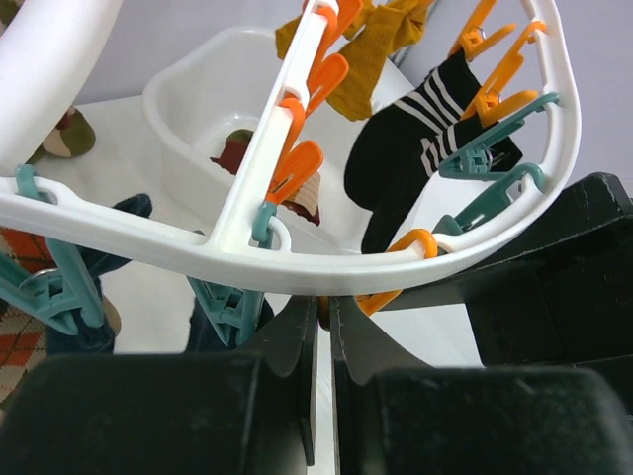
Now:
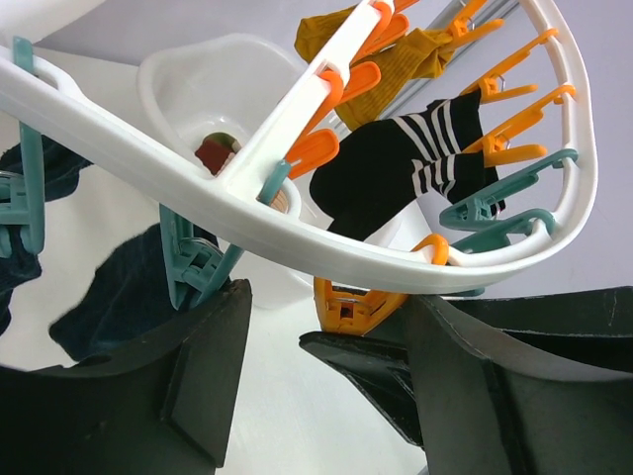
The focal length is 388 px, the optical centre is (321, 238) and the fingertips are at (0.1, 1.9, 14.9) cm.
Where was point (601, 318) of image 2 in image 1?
[579, 214]
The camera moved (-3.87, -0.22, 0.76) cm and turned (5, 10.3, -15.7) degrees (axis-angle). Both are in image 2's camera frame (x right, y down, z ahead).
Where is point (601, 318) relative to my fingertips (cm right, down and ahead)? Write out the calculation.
Match in image 1: (579, 214)
Lens distortion: small
With the camera's turn undone = (579, 214) rotated by (-5, -10.3, 15.7) degrees = (483, 304)
Parallax in x = 483 - 601 = -118 px
Pixels from centre = 483 - 321 = 162 px
Depth = (focal length * move right - pixels from centre * move ahead) / parallax = (388 * (-3.87) - 162 * 0.76) / (-118) = (-1501.56 - 123.12) / (-118) = -1624.68 / (-118) = 13.8 cm
Right of the camera ≈ 10.2 cm
Down from the camera ≈ 2.9 cm
Offset = (right, down, depth) - fingertips = (10.2, 2.9, 13.8) - (0.1, 1.9, 14.9) = (10.1, 1.0, -1.1) cm
Between the fingers? no
